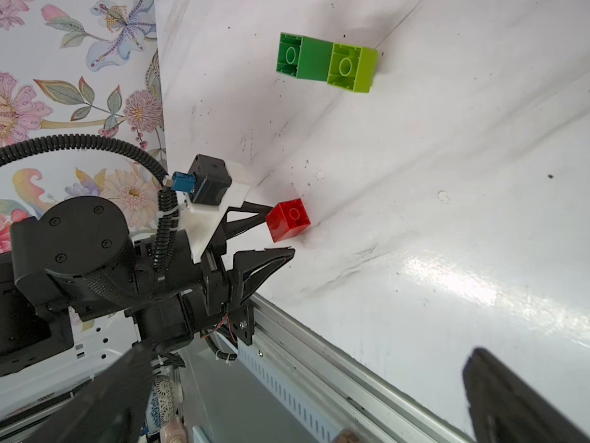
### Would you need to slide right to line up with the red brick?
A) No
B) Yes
A)

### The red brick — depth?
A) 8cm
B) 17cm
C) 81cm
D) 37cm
D)

